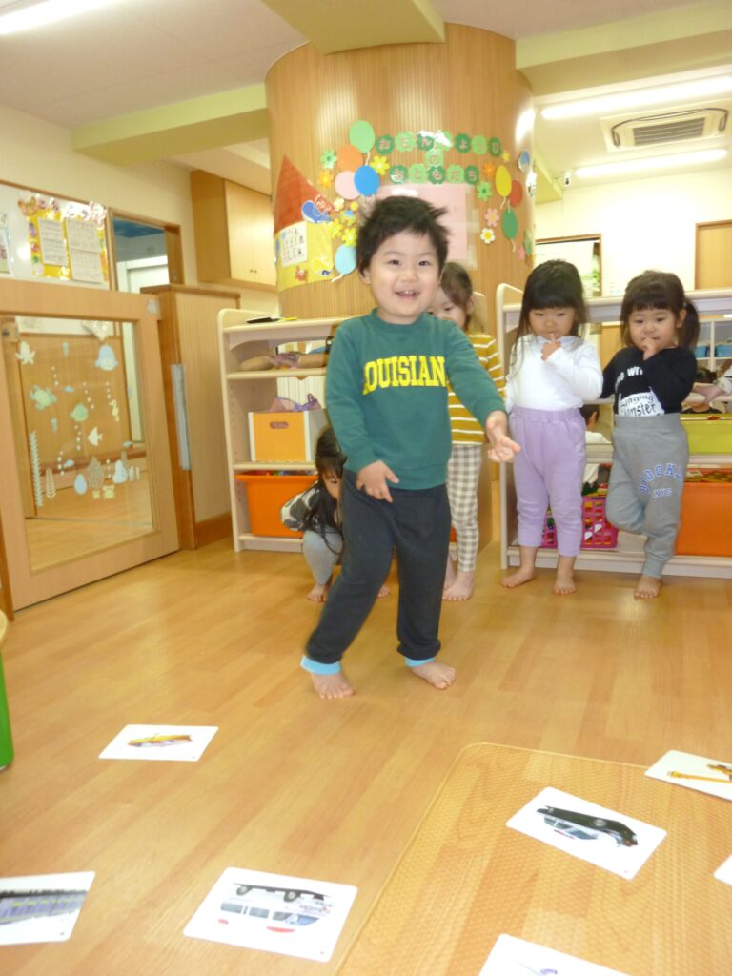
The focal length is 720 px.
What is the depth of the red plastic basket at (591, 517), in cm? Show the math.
Opposite edges: (543, 532), (618, 532)
Real span ≈ 28.5 cm
Apparent span = 618 - 543 = 75 px
Distance from the camera = focal length × real span / apparent span = 720 × 28.5 / 75 = 273.6 cm
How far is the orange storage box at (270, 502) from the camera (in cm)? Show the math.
Opposite edges: (238, 482), (314, 482)
Real span ≈ 34.4 cm
Apparent span = 314 - 238 = 76 px
Distance from the camera = focal length × real span / apparent span = 720 × 34.4 / 76 = 325.9 cm
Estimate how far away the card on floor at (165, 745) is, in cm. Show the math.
Opposite edges: (98, 756), (218, 729)
Real span ≈ 26.9 cm
Apparent span = √((218 - 98)² + (756 - 729)²) = 123 px
Distance from the camera = focal length × real span / apparent span = 720 × 26.9 / 123 = 157.5 cm
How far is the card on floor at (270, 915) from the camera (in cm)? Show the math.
Opposite edges: (203, 899), (344, 925)
Real span ≈ 21.2 cm
Apparent span = √((344 - 203)² + (925 - 899)²) = 143 px
Distance from the camera = focal length × real span / apparent span = 720 × 21.2 / 143 = 106.7 cm
